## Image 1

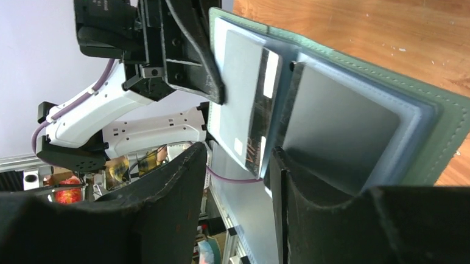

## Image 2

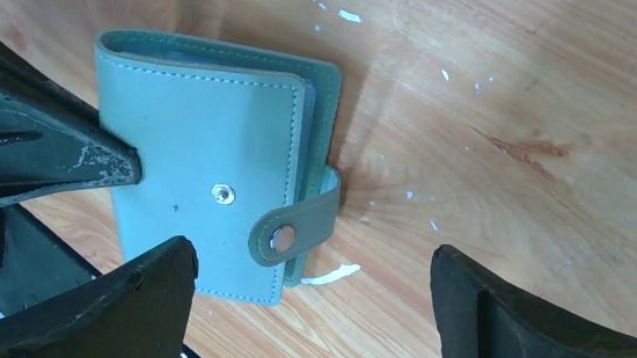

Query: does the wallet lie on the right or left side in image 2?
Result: Left
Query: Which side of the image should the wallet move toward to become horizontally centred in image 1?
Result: Left
